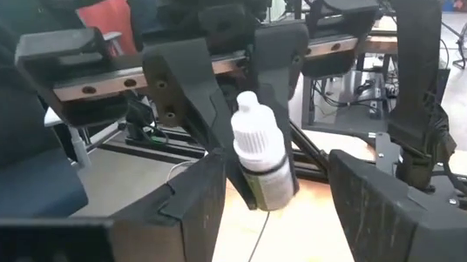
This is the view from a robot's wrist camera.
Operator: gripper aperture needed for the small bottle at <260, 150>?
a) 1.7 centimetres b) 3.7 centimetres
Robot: a
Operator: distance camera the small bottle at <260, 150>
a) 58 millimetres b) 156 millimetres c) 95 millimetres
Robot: c
